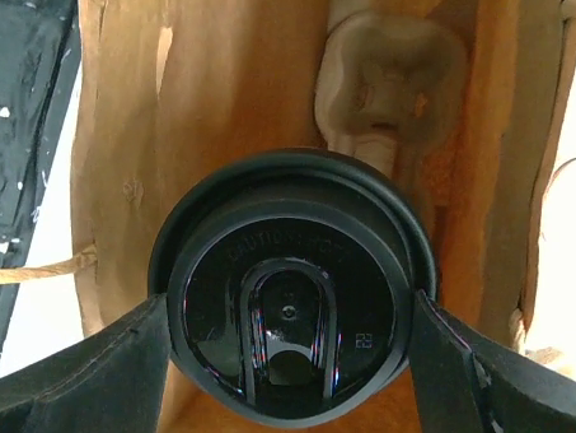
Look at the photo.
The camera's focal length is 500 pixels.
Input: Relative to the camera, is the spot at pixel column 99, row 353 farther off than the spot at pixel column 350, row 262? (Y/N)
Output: N
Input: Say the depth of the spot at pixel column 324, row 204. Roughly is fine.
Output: Its depth is about 13 centimeters.
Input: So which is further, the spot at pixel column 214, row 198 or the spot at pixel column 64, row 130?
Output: The spot at pixel column 64, row 130 sits farther back.
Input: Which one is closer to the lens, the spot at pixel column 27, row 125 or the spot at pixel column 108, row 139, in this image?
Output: The spot at pixel column 108, row 139, it seems.
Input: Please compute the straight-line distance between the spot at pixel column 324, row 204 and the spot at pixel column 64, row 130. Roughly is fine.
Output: Looks like 30 centimeters.
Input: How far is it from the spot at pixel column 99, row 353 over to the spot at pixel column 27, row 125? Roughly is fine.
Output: Around 32 centimeters, point to point.
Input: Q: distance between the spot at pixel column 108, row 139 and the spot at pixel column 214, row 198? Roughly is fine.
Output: Approximately 4 centimeters.
